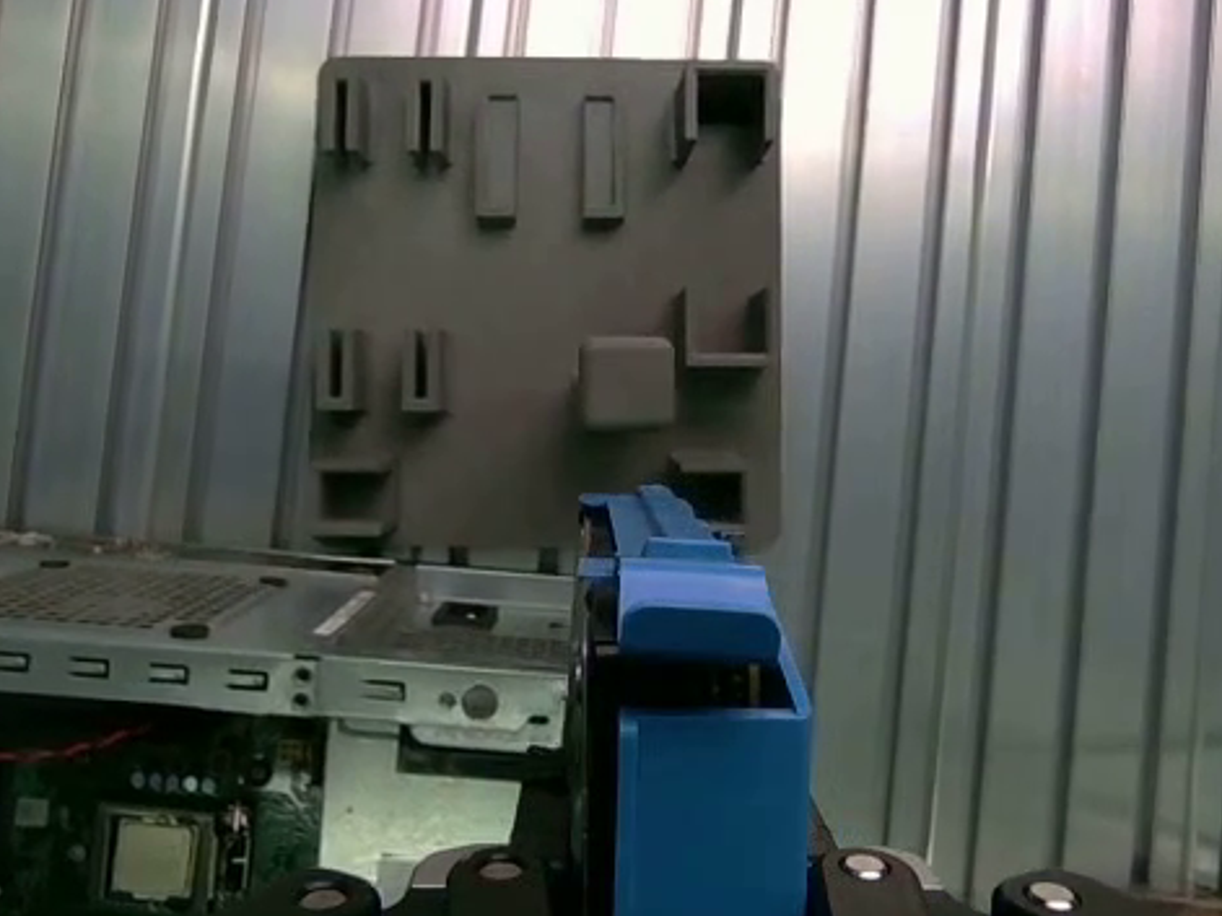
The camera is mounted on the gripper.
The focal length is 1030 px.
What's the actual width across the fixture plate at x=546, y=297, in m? 0.209 m
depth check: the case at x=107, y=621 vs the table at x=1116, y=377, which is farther the table
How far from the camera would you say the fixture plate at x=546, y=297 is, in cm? 45.4 cm
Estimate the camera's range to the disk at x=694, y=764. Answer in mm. 108 mm
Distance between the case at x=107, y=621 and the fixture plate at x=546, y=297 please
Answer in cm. 22.2 cm
